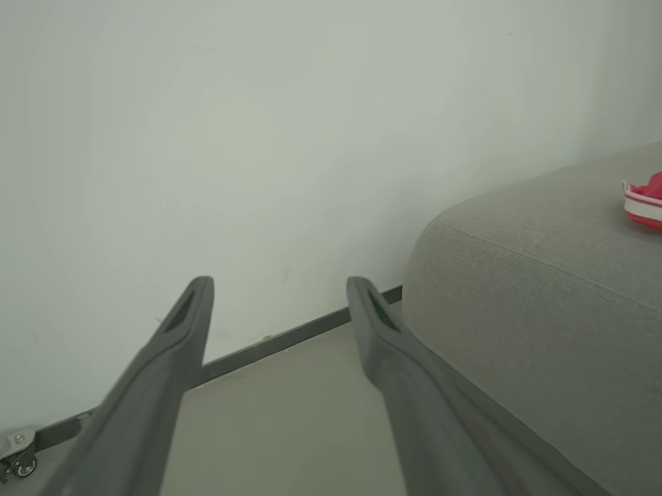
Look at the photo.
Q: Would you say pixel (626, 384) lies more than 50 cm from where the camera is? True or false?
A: false
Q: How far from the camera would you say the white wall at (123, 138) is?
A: Its depth is about 47.0 cm.
